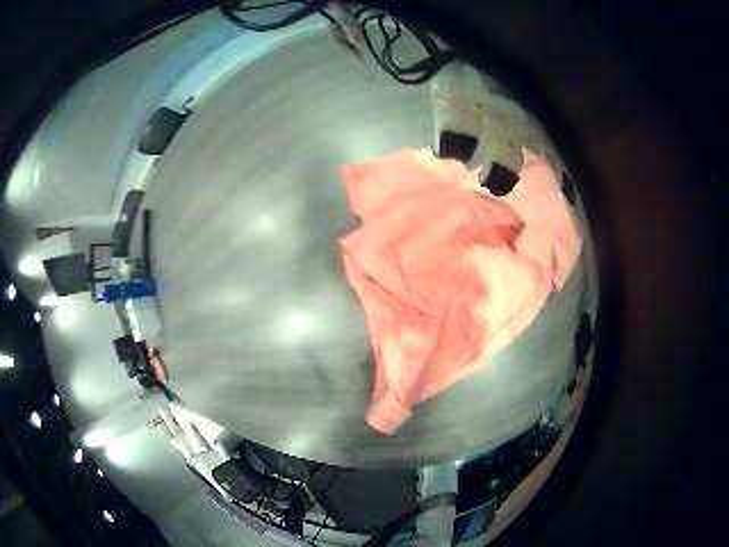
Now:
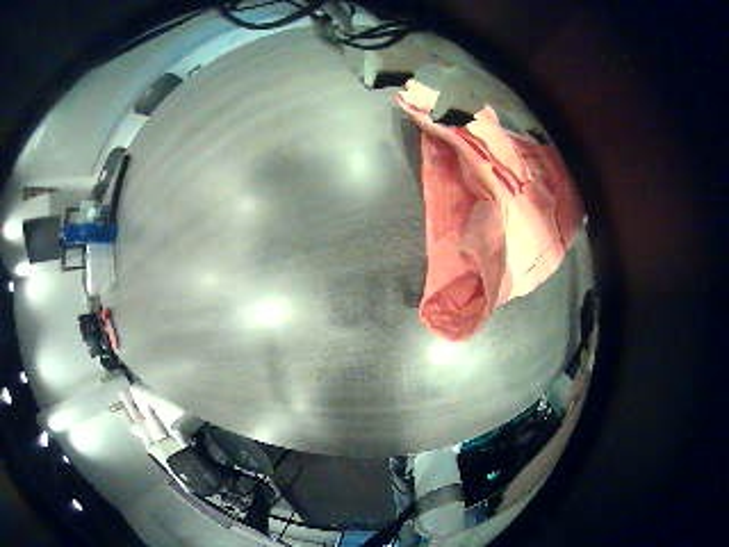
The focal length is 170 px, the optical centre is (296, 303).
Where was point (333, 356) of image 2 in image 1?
[352, 409]
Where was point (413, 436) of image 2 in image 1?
[412, 457]
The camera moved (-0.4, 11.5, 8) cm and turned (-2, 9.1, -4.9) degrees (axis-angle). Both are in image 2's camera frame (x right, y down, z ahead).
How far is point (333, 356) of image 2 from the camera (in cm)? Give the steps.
In image 1: (352, 409)
Lens distortion: too large to triangulate
Depth by eye ~ 18.8 cm
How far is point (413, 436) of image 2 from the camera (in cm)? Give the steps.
In image 1: (412, 457)
Lens distortion: too large to triangulate
Depth by eye ~ 16.6 cm
